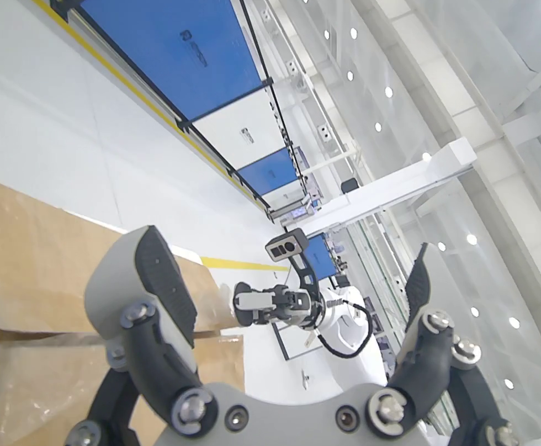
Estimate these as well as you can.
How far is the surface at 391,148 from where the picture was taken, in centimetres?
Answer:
Approximately 654.7 cm.
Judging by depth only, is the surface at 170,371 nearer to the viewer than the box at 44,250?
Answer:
yes
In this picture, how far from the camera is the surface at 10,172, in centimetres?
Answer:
99.1 cm, roughly.
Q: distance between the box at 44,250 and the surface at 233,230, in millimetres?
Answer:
About 3079 mm.
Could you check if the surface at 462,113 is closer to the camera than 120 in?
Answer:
no
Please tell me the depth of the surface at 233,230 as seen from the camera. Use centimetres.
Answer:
Close to 327.2 cm.
